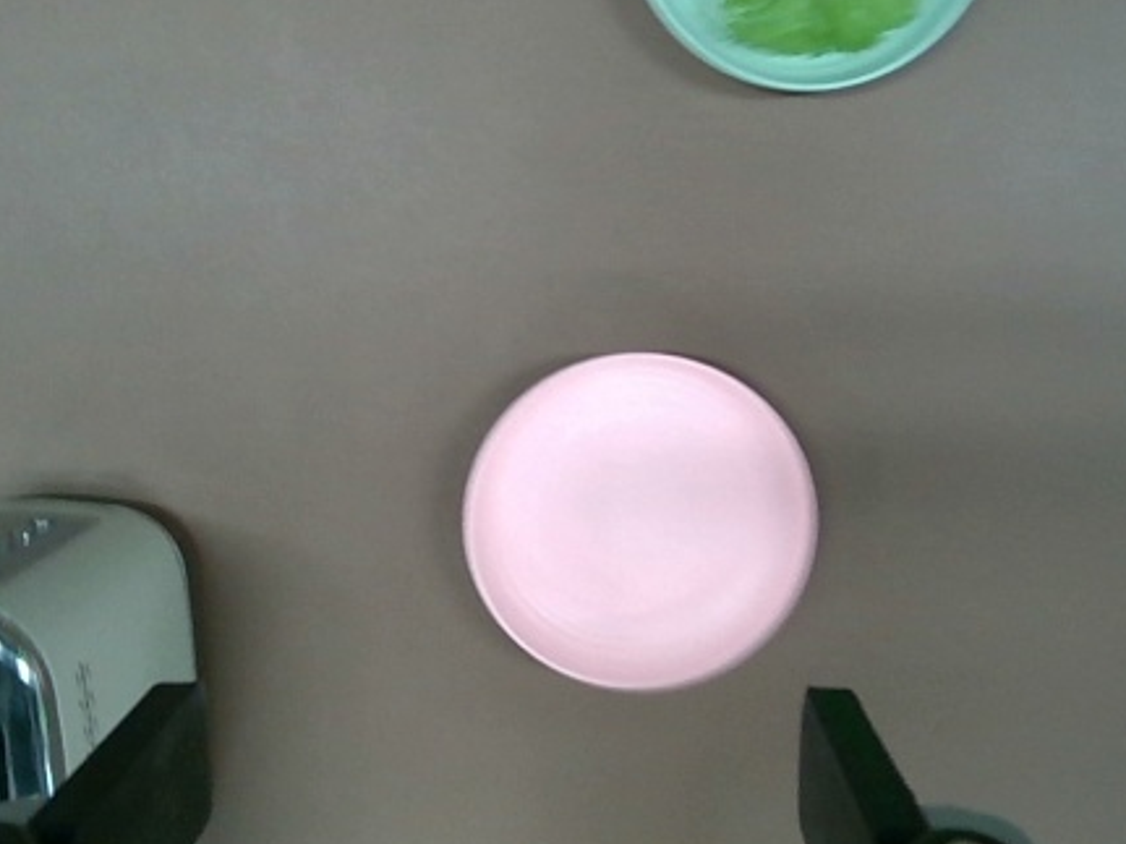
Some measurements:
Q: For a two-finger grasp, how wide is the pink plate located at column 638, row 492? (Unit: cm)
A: 20.2
